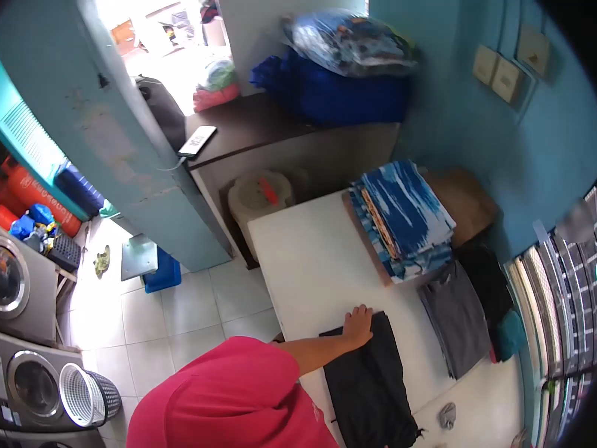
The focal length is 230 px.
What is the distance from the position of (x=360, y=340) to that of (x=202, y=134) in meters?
0.776

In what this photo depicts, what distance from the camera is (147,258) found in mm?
1130

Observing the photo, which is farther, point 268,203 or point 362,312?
point 268,203

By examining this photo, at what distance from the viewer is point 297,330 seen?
0.585 m

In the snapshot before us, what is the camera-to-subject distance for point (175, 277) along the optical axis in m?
1.349

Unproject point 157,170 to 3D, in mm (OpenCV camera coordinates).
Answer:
(-473, -190, 660)

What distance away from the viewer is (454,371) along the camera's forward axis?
1.462ft

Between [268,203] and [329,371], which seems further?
[268,203]

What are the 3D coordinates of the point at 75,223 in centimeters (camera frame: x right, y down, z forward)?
(-215.2, -3.8, 144.1)

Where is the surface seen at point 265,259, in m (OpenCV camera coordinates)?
(-0.101, 0.108, 0.687)

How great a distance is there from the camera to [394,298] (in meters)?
0.611

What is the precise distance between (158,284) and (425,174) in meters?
1.681

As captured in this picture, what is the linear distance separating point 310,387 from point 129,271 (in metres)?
1.197

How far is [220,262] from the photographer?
1.406m

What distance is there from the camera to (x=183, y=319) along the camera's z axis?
123.9 cm

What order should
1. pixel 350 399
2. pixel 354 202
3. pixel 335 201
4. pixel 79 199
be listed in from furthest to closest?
pixel 79 199 > pixel 335 201 > pixel 354 202 > pixel 350 399

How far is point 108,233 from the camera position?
159.8 cm

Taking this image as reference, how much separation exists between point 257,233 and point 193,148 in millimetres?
351

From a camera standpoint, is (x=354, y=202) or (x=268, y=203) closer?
(x=354, y=202)

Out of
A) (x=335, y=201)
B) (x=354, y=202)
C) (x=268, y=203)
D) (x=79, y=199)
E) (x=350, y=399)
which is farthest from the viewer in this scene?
(x=79, y=199)

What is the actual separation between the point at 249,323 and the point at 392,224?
44.13 inches

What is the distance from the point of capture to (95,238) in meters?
1.604

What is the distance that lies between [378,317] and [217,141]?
729mm
